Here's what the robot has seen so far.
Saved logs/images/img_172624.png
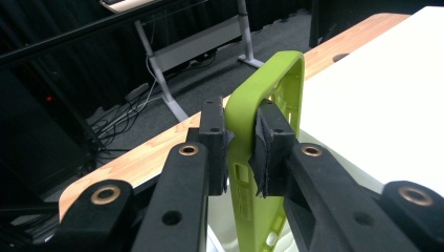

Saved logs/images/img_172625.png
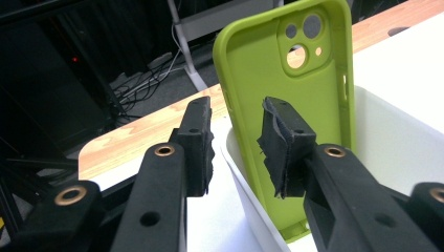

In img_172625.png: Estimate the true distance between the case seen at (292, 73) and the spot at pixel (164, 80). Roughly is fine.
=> Roughly 1.7 m
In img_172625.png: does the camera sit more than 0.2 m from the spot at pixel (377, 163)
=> No
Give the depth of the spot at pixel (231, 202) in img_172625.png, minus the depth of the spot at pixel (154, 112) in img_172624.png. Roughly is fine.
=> -1.5 m
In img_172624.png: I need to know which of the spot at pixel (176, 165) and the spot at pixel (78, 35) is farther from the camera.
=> The spot at pixel (78, 35)
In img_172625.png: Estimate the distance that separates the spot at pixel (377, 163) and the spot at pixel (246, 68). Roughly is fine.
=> Roughly 0.1 m
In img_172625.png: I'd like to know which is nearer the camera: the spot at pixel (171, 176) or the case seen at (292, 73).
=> The spot at pixel (171, 176)
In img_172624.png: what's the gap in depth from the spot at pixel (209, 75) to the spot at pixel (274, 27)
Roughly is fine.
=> Roughly 0.5 m
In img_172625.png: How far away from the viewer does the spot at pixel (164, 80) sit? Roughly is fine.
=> Roughly 1.7 m
